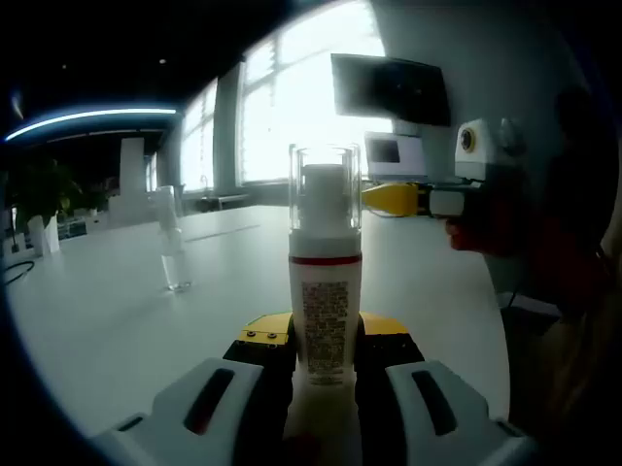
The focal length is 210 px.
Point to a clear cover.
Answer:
[326,184]

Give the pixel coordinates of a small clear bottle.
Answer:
(173, 243)

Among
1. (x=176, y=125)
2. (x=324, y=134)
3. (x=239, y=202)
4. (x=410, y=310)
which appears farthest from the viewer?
(x=176, y=125)

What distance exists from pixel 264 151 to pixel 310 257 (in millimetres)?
2016

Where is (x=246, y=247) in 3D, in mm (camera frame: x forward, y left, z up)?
(382, 136, -42)

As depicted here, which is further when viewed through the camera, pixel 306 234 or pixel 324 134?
pixel 324 134

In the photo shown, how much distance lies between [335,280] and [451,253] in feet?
0.930

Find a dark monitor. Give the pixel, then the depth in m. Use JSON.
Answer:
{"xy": [389, 87], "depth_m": 0.774}

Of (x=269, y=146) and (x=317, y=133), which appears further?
(x=269, y=146)

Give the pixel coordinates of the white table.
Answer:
(97, 311)

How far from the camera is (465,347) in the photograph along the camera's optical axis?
0.096 meters

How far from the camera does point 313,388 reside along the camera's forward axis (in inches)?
3.40

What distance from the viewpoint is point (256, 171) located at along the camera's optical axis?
2.001 m

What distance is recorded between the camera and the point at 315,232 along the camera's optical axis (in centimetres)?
7.9

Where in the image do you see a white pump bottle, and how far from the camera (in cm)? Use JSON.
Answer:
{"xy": [326, 291], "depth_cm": 8.2}

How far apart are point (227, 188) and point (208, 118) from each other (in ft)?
4.402

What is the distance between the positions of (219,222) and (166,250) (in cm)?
53.0

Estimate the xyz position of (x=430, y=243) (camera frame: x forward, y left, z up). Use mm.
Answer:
(341, -209, -33)

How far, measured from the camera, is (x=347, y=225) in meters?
0.080

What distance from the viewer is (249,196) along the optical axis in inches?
74.30

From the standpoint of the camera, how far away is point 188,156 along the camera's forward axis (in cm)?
306.8

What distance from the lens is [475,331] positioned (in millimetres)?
107
